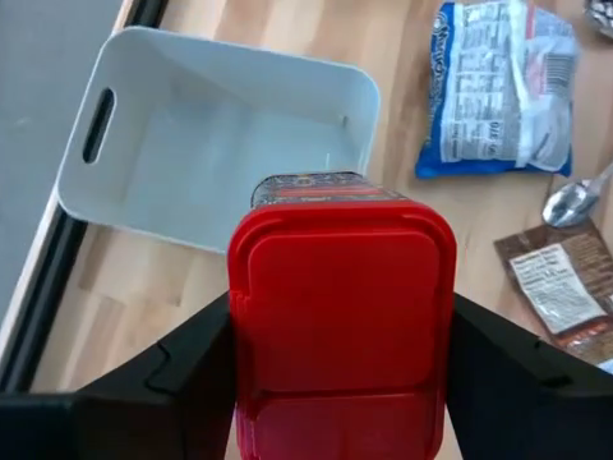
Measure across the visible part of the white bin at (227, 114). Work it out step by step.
Physical span ≈ 15.6 cm
Edges: (197, 247), (238, 46)
Apparent span = √((238 − 197)² + (247 − 46)²) = 205 px
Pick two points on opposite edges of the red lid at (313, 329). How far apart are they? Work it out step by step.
Physical span ≈ 4.4 cm
Edges: (235, 329), (448, 329)
Apparent span = 448 − 235 = 213 px
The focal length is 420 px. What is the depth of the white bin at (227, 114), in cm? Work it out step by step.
Distance = focal length × physical span ÷ apparent span = 420 × 15.6 ÷ 205 = 32.0 cm
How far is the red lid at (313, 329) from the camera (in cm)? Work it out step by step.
Distance = focal length × physical span ÷ apparent span = 420 × 4.4 ÷ 213 = 8.7 cm
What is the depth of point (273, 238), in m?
0.079
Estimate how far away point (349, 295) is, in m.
0.081
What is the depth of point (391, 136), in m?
0.345
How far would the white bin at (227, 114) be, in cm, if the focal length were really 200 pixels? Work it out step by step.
Distance = focal length × physical span ÷ apparent span = 200 × 15.6 ÷ 205 = 15.2 cm
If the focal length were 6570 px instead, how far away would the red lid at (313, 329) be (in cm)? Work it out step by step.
Distance = focal length × physical span ÷ apparent span = 6570 × 4.4 ÷ 213 = 135.7 cm
